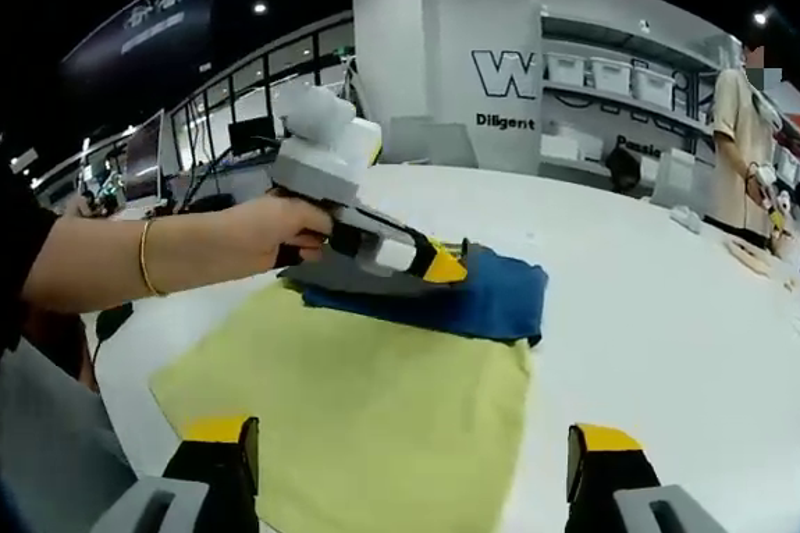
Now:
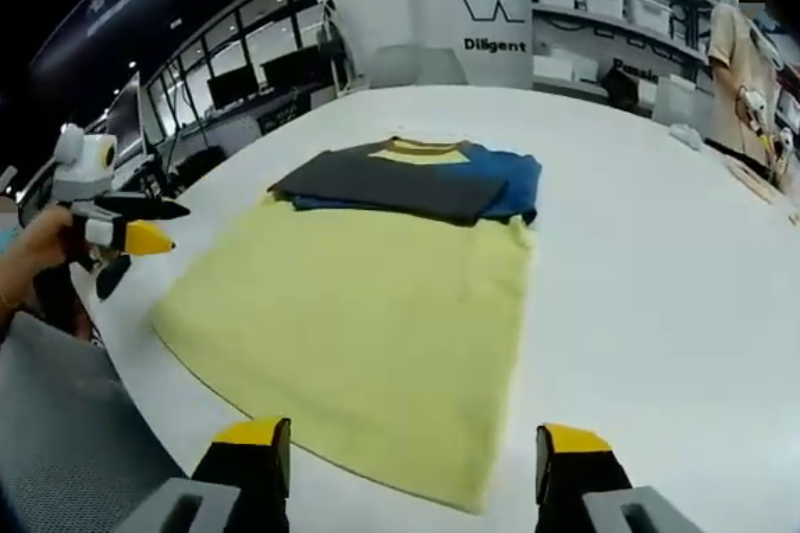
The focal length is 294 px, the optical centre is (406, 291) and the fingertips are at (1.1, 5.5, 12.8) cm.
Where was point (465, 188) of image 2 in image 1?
[473, 304]
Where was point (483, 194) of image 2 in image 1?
[491, 312]
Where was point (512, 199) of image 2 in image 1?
[519, 320]
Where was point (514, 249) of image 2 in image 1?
[516, 375]
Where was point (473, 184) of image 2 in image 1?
[482, 300]
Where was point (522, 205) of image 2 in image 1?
[528, 328]
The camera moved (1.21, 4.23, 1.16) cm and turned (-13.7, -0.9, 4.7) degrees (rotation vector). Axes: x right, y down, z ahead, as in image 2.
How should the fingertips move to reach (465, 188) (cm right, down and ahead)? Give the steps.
Match in image 1: (473, 304)
Lens distortion: too large to triangulate
Depth by eye ≈ 30.1 cm
Right of the camera ≈ 6.4 cm
Down from the camera ≈ -11.2 cm
Offset = (right, down, depth) − fingertips = (6.4, -11.2, 30.1) − (1.1, 5.5, 12.8) = (5.3, -16.7, 17.3) cm
Would closing now pinch that exact spot? no
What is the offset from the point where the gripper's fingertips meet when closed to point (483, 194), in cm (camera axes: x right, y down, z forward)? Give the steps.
Match in image 1: (491, 312)
Lens distortion: too large to triangulate
Depth by eye ≈ 28.8 cm
Right of the camera ≈ 8.0 cm
Down from the camera ≈ -10.2 cm
Offset = (right, down, depth) − fingertips = (8.0, -10.2, 28.8) − (1.1, 5.5, 12.8) = (6.9, -15.7, 16.0) cm
Would closing now pinch that exact spot? no
